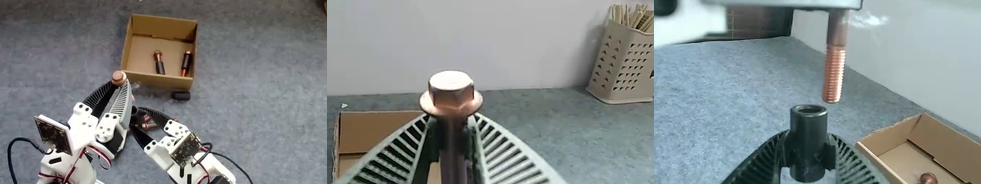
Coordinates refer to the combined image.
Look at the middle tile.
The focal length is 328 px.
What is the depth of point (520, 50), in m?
0.615
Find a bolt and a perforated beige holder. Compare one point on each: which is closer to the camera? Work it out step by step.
Bolt: pixel (450, 134), depth ~ 11.7 cm
Perforated beige holder: pixel (630, 62), depth ~ 65.6 cm
Compare the depths: 11.7 < 65.6
Answer: bolt
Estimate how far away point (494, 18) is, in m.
0.563
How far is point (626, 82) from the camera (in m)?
0.680
